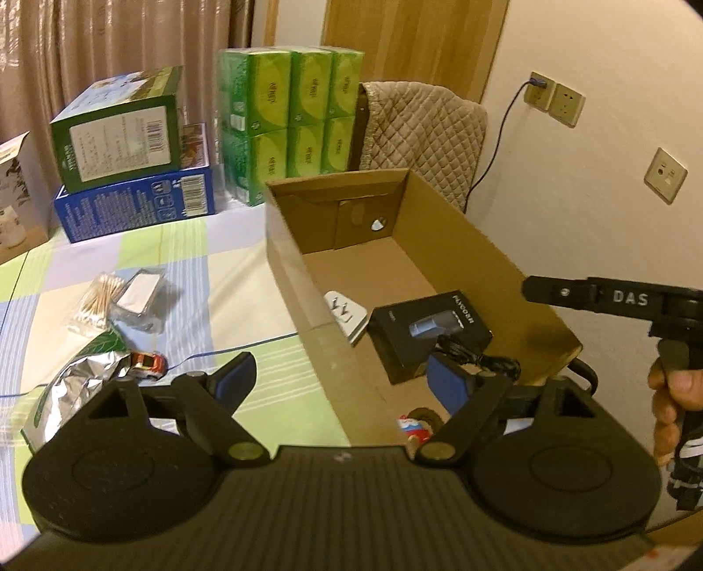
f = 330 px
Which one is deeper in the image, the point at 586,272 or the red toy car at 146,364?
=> point at 586,272
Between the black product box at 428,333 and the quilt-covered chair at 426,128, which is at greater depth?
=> quilt-covered chair
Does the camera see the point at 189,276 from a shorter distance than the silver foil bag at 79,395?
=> nope
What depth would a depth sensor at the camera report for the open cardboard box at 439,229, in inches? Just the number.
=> 16.9
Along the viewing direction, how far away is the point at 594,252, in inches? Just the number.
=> 24.2
